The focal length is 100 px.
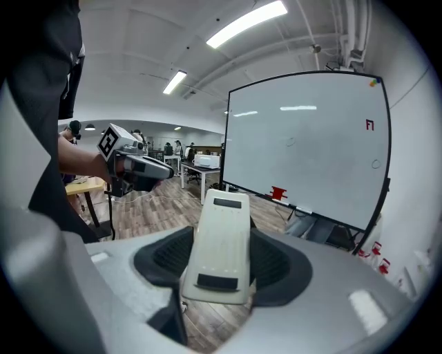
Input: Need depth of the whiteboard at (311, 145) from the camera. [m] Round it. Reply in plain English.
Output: The z-distance from the camera to the whiteboard at (311, 145) is 0.53 m.
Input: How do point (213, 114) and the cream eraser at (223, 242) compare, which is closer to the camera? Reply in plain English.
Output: From the camera's viewpoint, the closer of point (213, 114) and the cream eraser at (223, 242) is the cream eraser at (223, 242).
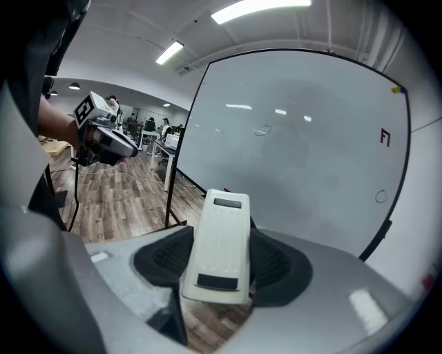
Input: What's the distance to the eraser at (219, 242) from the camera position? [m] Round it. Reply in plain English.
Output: The eraser at (219, 242) appears at a camera distance of 0.08 m.
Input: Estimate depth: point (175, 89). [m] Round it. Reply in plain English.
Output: The distance between the lens and point (175, 89) is 3.37 m.
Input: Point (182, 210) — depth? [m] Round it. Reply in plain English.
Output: From where the picture was taken, point (182, 210) is about 1.71 m away.
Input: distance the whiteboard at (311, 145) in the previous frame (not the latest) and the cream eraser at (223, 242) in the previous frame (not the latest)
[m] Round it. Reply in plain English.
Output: Taking depth into account, the whiteboard at (311, 145) in the previous frame (not the latest) and the cream eraser at (223, 242) in the previous frame (not the latest) are 0.77 m apart.
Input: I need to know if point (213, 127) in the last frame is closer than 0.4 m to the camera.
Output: no
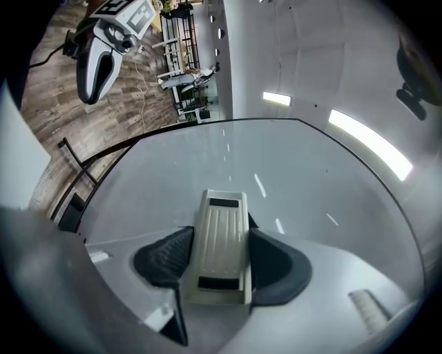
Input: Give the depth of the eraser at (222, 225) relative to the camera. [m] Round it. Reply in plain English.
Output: Seen from the camera, the eraser at (222, 225) lies at a depth of 0.09 m.
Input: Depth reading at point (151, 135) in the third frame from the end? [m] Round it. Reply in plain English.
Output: The distance between the camera and point (151, 135) in the third frame from the end comes out to 4.30 m.
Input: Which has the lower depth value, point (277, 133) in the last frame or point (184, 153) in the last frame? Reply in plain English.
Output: Of point (277, 133) in the last frame and point (184, 153) in the last frame, the camera is closer to point (184, 153) in the last frame.
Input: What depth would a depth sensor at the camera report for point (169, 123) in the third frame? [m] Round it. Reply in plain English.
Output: The camera is separated from point (169, 123) in the third frame by 2.96 m.
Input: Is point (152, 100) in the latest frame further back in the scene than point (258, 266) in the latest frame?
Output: yes
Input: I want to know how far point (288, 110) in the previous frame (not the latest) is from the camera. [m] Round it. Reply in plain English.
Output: The camera sees point (288, 110) in the previous frame (not the latest) at a depth of 0.36 m.
